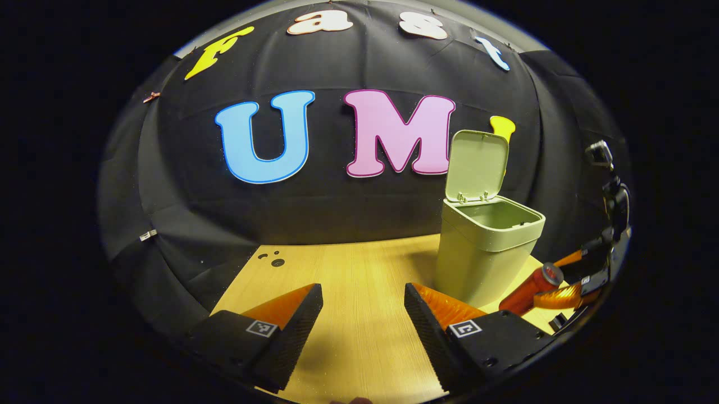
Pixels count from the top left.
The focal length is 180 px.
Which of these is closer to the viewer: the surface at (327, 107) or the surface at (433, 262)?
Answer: the surface at (327, 107)
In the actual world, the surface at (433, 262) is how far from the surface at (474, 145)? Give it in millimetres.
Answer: 436 mm
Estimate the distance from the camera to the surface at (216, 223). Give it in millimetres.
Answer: 554 mm
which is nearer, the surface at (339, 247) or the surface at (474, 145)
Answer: the surface at (474, 145)
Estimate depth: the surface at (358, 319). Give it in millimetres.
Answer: 352 mm
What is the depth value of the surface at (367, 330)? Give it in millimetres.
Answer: 317 mm
